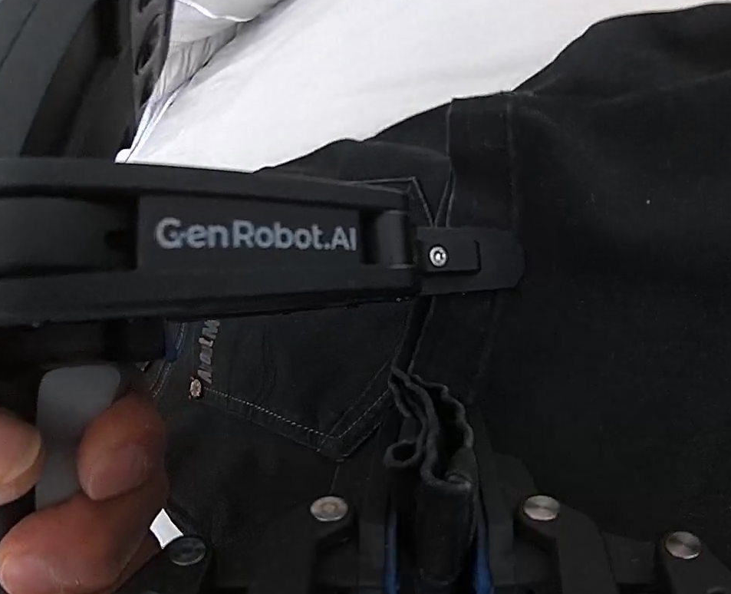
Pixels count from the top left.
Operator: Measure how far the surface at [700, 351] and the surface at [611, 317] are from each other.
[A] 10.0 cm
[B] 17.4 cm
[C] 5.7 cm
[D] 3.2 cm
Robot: D
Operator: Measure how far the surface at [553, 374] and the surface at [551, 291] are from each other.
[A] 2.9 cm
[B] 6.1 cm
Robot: A
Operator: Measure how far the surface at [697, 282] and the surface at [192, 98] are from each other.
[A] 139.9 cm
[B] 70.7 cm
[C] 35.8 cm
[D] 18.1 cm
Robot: B
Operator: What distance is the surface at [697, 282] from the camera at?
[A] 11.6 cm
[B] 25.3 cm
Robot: A
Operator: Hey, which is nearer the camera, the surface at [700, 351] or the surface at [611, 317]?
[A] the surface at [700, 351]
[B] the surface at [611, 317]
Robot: A
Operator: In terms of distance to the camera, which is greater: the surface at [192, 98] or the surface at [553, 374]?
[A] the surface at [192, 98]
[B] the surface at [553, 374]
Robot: A
